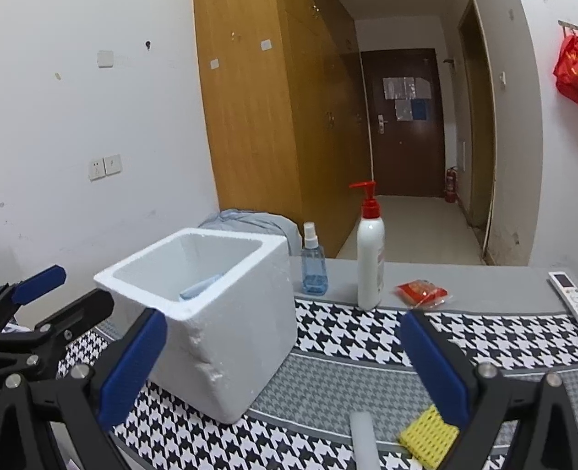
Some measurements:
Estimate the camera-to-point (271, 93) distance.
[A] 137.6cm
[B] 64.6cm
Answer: A
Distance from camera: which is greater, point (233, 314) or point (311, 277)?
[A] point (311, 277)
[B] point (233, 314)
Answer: A
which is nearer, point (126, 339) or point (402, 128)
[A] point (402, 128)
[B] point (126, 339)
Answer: B
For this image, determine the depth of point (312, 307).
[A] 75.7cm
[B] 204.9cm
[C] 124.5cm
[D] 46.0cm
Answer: D
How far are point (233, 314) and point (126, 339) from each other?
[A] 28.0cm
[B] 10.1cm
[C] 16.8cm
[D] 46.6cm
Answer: C
